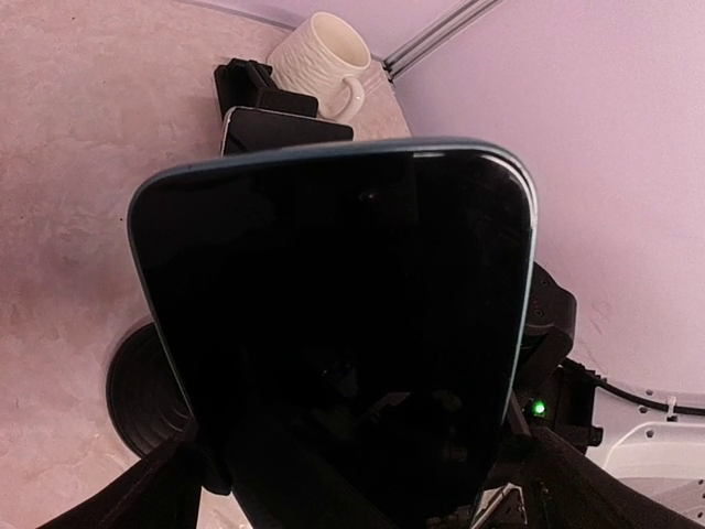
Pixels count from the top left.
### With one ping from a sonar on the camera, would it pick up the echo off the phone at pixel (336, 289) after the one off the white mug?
No

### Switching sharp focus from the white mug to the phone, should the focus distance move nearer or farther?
Nearer

